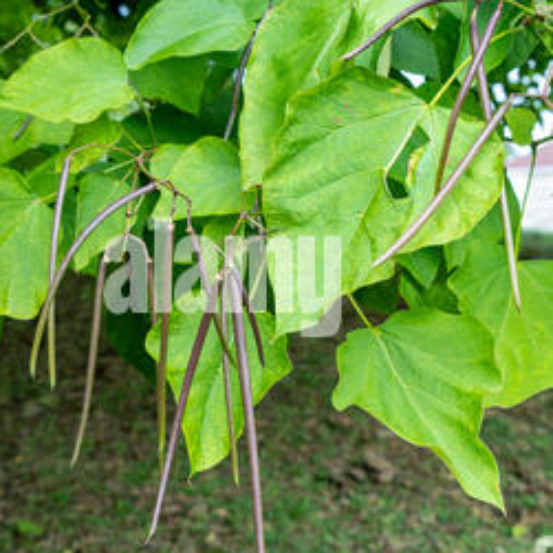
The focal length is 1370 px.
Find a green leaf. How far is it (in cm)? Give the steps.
Position in the image: (360, 166)
Opposite edges: (265, 175), (501, 172)
Size in pixels = sqrt((501 - 265)^2 + (175 - 172)^2) = 236 px
Actual size: about 20.5 cm
Depth = focal length * actual size / size in pixels = 1370 * 20.5 / 236 = 119.0 cm
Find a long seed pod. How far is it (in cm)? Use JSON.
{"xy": [250, 446], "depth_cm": 119.7}
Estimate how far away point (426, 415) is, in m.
1.335
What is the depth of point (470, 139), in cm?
118.0
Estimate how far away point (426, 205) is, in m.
1.153
